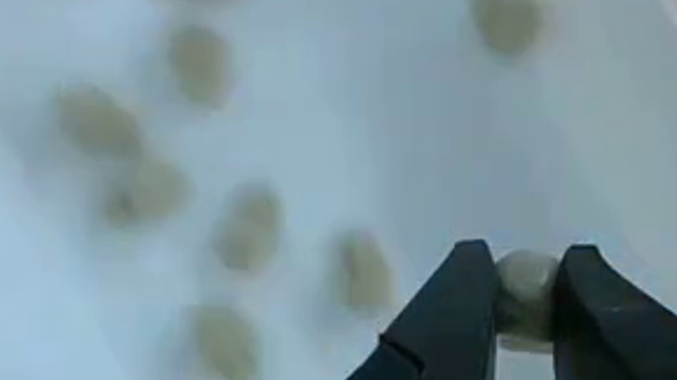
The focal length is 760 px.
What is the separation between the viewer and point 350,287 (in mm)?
182

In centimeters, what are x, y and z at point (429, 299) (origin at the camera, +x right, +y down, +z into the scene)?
(1.1, 1.2, 8.6)

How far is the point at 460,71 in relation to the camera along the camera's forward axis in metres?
0.191

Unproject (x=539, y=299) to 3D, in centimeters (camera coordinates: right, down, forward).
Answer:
(2.7, 1.5, 10.2)

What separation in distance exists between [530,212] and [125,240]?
95 mm

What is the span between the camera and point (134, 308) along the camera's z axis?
0.181m

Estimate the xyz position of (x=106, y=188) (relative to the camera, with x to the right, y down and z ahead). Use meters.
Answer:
(-0.051, 0.000, 0.184)

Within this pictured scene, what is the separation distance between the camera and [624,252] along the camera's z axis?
0.187 meters

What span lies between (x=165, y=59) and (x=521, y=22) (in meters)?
0.088

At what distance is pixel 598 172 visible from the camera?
190mm

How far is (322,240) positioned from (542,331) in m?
0.087

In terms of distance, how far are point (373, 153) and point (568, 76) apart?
55 millimetres

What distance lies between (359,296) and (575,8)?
9.5cm

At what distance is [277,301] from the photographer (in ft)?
0.594

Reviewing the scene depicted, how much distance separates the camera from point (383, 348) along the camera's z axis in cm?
7.6

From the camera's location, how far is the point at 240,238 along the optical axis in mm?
183

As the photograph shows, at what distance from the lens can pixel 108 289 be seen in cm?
18.2

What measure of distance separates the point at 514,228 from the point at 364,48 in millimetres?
58
